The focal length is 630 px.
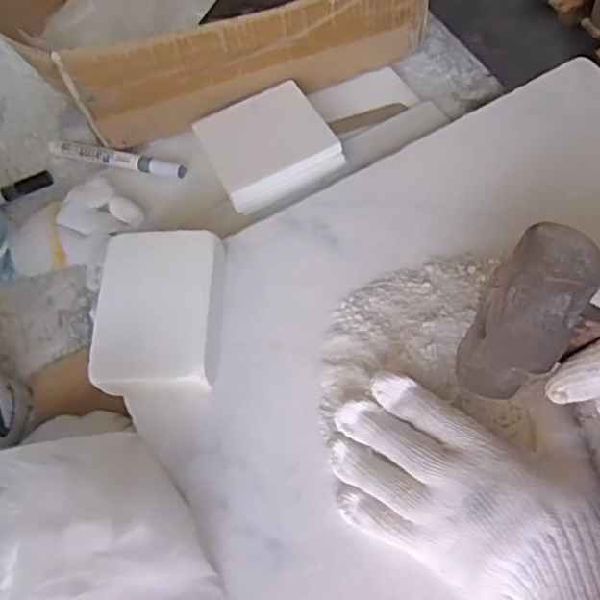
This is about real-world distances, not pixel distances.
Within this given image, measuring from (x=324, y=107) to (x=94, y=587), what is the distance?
0.417 m

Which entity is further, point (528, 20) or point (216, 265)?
point (528, 20)

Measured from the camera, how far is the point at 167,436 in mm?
431

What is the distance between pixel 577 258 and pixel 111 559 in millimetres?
270

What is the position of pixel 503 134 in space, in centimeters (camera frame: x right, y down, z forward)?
(17.2, -14.0, 51.0)

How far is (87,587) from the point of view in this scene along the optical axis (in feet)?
1.050

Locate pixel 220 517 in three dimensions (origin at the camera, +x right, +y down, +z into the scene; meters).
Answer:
(-0.048, 0.135, 0.405)

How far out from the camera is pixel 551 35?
1.591 m

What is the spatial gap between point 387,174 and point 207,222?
0.509ft

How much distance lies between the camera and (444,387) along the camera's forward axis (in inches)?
15.93

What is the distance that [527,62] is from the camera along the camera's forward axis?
5.110ft

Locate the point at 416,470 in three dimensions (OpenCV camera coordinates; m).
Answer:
(0.069, 0.098, 0.366)

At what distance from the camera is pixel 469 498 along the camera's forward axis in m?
0.347

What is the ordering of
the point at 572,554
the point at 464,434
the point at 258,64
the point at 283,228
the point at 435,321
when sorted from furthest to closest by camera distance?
the point at 258,64
the point at 283,228
the point at 435,321
the point at 464,434
the point at 572,554

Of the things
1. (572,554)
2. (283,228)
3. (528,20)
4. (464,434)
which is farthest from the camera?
(528,20)

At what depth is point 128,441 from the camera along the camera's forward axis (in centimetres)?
41.5

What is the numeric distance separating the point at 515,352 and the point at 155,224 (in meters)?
0.336

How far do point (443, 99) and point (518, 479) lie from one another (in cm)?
37.2

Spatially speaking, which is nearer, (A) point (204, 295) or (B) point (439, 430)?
(B) point (439, 430)

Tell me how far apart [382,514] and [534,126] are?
33.9cm

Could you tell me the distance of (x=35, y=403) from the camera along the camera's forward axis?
0.503 meters

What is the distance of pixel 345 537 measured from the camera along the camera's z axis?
1.281ft

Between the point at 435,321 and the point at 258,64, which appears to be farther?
the point at 258,64
